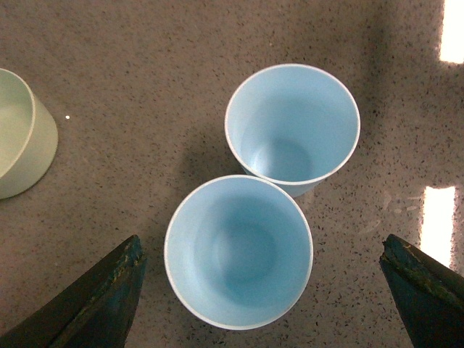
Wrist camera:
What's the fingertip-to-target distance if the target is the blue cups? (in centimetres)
Around 12.8 cm.
